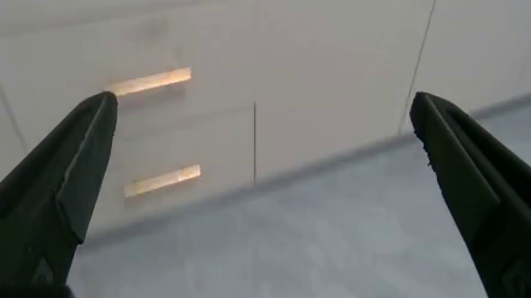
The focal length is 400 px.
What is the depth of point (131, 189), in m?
0.731
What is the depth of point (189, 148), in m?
0.737
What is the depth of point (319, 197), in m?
0.921
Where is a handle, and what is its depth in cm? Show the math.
Pixel: (187, 173)
Endpoints: (125, 192), (200, 170)
Apparent span = √((200 − 125)² + (192 − 170)²) = 78 px
True span ≈ 14.6 cm
Distance = focal length × true span ÷ apparent span = 400 × 14.6 ÷ 78 = 74.9 cm
